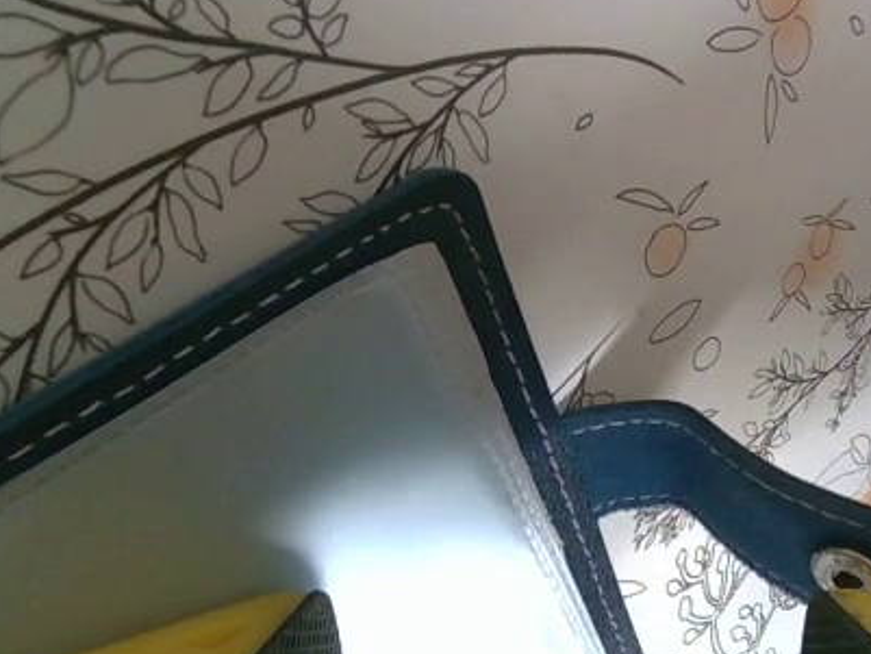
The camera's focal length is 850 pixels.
Prompt: If a text caption were centered exactly between the strap seen at (709, 470) and the shiny metal snap seen at (850, 572), on which side of the caption would the shiny metal snap seen at (850, 572) be: right or left?
Response: right

Prompt: If the image were cropped to keep only x >= width / 2, would the shiny metal snap seen at (850, 572) be cut out?
Response: no

Prompt: Imagine wiping the image blank with a sideways stroke beginning at the left border. Does the strap seen at (709, 470) vanish ahead of the centre point?
Response: no

